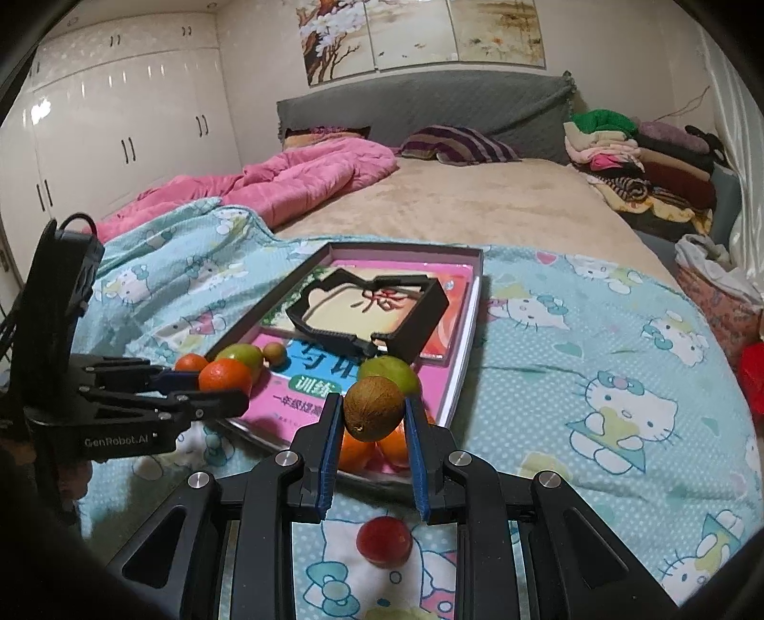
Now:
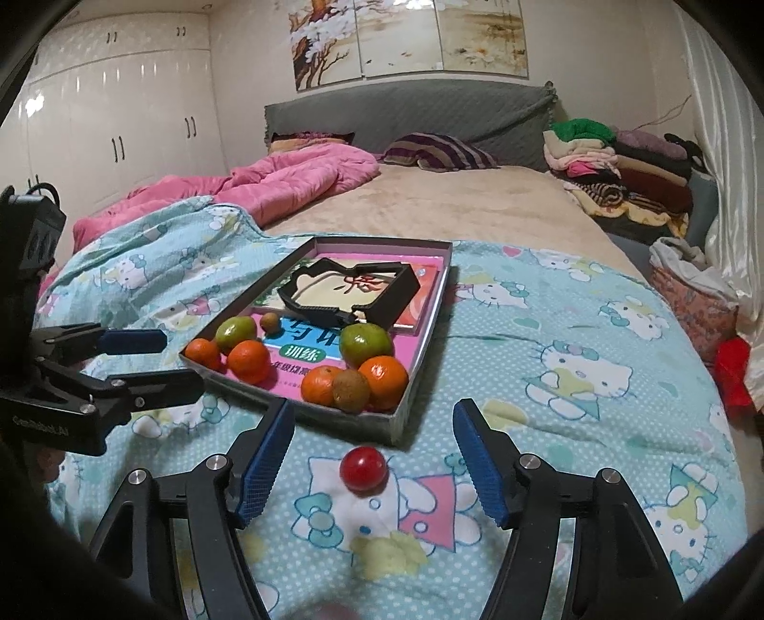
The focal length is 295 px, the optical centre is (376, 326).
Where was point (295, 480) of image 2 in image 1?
[307, 545]
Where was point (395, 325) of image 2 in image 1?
[421, 354]
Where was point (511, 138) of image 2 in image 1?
[531, 129]
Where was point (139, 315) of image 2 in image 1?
[142, 331]
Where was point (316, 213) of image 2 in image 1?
[332, 212]
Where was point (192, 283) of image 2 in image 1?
[198, 293]
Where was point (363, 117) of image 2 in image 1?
[378, 110]
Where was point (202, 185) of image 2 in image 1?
[213, 184]
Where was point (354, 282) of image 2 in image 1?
[373, 297]
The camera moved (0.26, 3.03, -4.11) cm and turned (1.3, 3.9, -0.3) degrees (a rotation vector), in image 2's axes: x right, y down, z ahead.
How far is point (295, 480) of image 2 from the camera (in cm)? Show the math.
In image 1: (307, 545)
Lens distortion: too large to triangulate
Depth by eye ≈ 17.2 cm
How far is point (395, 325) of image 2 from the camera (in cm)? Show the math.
In image 1: (421, 354)
Lens distortion: small
Corrected for the turn = (421, 354) rotated by (-1.3, -3.9, 0.3) degrees = (401, 361)
Parallax in y = 361 − 325 = 36 px
Pixels from centre = 361 − 326 = 35 px
Depth = (focal length × move down − pixels from centre × move ahead) / parallax = (295 × 3.03 − 35 × (-4.11)) / 36 = (893.85 − (-143.85)) / 36 = 1037.7 / 36 = 28.8 cm
